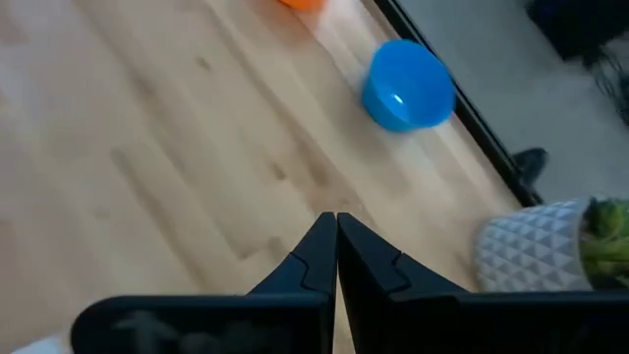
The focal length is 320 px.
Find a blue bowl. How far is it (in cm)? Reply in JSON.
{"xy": [408, 86], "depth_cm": 43.2}
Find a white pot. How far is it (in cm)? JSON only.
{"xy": [536, 258], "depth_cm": 32.5}
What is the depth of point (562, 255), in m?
0.301
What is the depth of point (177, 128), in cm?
32.1
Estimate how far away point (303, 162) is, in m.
0.358
